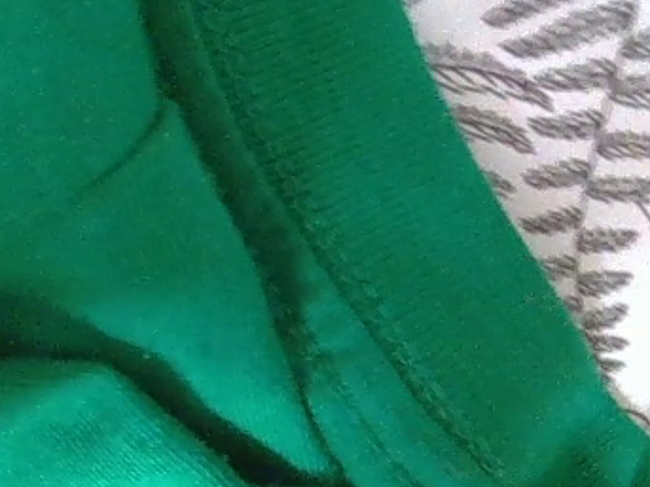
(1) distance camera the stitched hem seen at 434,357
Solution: 7.8 centimetres
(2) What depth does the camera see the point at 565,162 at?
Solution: 8.0 centimetres
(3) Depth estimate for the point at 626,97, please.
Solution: 7.8 centimetres
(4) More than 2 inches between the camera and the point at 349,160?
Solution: Yes
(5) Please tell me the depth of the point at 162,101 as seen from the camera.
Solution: 7.3 centimetres
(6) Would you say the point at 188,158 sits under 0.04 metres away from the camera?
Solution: No
